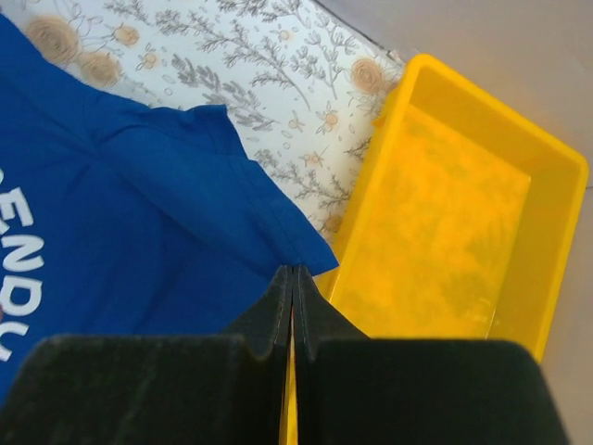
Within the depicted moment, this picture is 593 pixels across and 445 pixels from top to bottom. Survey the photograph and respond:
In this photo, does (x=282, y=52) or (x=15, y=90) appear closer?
(x=15, y=90)

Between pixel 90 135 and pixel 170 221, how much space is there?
0.09 meters

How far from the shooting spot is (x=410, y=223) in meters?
0.39

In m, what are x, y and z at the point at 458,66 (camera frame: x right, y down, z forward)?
(0.173, -0.172, 0.387)

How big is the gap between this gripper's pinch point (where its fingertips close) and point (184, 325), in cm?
19.7

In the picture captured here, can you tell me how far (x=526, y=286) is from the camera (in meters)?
0.40

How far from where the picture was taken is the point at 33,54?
28.0cm

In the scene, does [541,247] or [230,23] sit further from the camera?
[541,247]

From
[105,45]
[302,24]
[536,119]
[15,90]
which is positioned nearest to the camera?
[15,90]

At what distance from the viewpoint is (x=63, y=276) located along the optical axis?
28.7 cm

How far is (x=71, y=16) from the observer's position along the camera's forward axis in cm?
30.0

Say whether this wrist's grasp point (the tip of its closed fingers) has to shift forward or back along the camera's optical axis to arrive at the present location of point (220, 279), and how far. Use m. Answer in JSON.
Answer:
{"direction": "forward", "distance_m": 0.162}

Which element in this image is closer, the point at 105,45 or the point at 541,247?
the point at 105,45

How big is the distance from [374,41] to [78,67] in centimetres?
29.4

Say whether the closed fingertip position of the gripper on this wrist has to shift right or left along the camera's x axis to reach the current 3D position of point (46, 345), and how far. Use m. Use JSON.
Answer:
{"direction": "left", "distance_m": 0.022}

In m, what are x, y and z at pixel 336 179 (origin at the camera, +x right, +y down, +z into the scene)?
(0.041, -0.048, 0.371)

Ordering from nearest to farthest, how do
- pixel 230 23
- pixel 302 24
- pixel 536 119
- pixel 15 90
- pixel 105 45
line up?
pixel 15 90 < pixel 105 45 < pixel 230 23 < pixel 302 24 < pixel 536 119

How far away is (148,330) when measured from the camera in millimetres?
304

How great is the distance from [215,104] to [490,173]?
0.33 m

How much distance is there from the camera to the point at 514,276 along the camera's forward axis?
1.369 feet

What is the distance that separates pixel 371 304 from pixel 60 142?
0.32 meters

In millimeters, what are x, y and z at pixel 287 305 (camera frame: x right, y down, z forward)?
(-3, 22, 100)

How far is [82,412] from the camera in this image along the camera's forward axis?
3.0 centimetres

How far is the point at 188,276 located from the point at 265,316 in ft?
0.77

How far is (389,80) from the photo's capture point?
1.301ft

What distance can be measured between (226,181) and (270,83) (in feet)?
0.42

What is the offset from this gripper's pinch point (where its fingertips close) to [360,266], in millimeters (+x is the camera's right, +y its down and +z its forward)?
(67, 22, 224)
